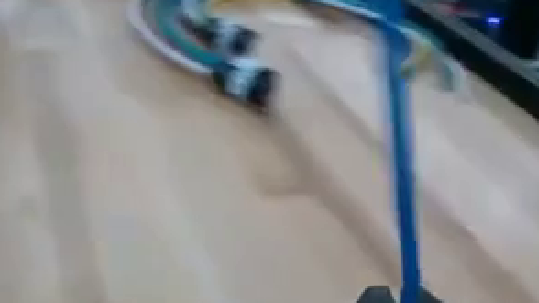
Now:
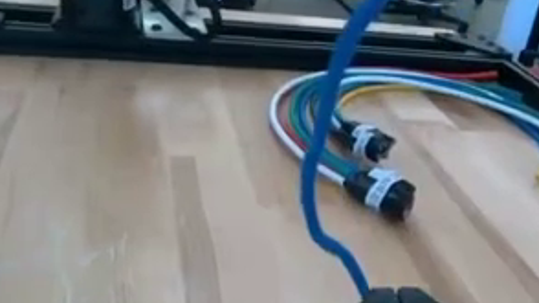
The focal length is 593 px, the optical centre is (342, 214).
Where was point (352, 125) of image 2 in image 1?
[214, 21]
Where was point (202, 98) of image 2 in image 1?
out of view
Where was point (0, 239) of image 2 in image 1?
out of view
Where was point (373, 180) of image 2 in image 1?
[233, 68]
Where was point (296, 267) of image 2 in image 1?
[158, 147]
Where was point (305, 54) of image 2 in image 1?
out of view
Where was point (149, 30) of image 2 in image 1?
out of view
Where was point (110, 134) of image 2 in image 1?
out of view
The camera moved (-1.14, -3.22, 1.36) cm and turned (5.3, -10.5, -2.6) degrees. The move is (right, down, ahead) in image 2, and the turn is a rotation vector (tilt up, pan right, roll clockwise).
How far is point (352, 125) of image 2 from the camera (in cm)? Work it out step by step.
Match in image 1: (214, 21)
Lens distortion: small
Without the rotation = (214, 21) rotated by (-5.3, 10.5, 2.6) degrees = (334, 81)
Shift in y = 81 - 125 = -44 px
Pixels from centre = 81 - 214 = -133 px
Depth = (focal length * move down - pixels from centre * move ahead) / shift = (593 * (-3.22) - (-133) * 1.36) / (-44) = (-1909.46 - (-180.88)) / (-44) = -1728.58 / (-44) = 39.3 cm
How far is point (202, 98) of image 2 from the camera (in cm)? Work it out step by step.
Match in image 1: out of view, so can't triangulate
Estimated depth ≈ 43.3 cm
